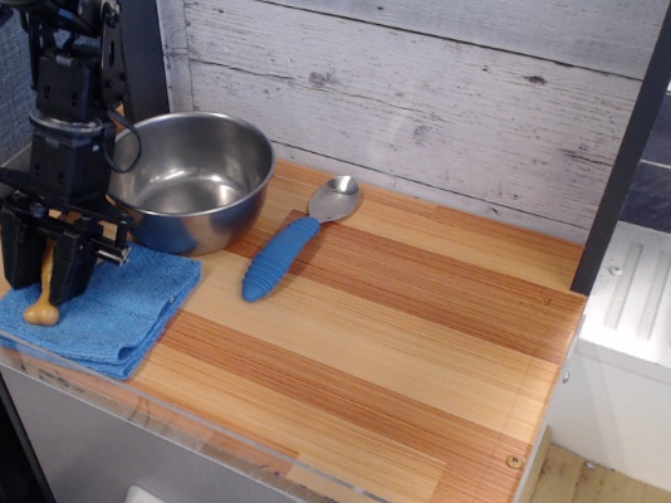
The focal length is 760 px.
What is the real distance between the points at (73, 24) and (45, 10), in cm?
1.9
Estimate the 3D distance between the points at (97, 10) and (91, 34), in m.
0.016
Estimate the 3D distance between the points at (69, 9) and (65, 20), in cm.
1.8
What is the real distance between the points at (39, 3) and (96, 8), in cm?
3.8
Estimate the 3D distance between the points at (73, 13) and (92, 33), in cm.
3.0
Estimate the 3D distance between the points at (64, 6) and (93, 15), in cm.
2.5
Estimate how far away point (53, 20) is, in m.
0.393
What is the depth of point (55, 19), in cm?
38.8
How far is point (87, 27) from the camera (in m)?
0.388
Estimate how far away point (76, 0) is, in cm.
37.3
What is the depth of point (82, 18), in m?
0.379
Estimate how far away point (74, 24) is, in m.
0.388
